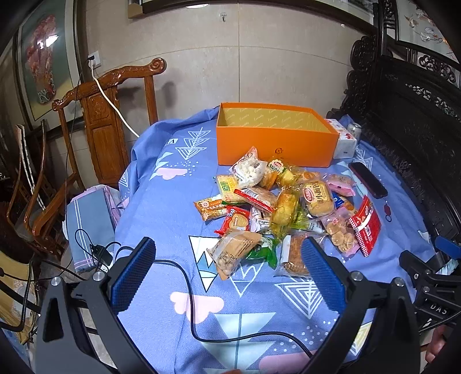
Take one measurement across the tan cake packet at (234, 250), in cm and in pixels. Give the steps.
Real size: about 4.7 cm
Edges: (220, 238), (243, 258)
Size in pixels = sqrt((243 - 220)^2 + (258 - 238)^2) = 30 px
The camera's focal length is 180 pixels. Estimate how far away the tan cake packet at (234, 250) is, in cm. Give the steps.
Distance = focal length * real size / size in pixels = 180 * 4.7 / 30 = 28.2 cm
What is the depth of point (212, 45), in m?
0.508
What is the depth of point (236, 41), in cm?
49.7
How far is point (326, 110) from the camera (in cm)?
66.6
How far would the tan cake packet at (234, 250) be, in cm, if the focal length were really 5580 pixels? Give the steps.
Distance = focal length * real size / size in pixels = 5580 * 4.7 / 30 = 874.2 cm
